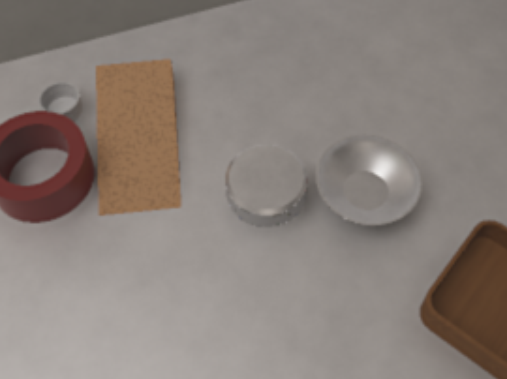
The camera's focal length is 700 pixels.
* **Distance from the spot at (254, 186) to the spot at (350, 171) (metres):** 0.11
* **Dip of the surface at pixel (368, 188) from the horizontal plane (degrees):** 0
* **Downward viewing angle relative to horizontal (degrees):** 60
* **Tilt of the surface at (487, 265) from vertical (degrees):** 90
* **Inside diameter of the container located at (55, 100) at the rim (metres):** 0.04
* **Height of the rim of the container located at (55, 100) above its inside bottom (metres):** 0.02
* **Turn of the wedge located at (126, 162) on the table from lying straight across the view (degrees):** 84
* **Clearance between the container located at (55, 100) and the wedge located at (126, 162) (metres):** 0.02
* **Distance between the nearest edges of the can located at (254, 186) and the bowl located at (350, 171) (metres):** 0.01
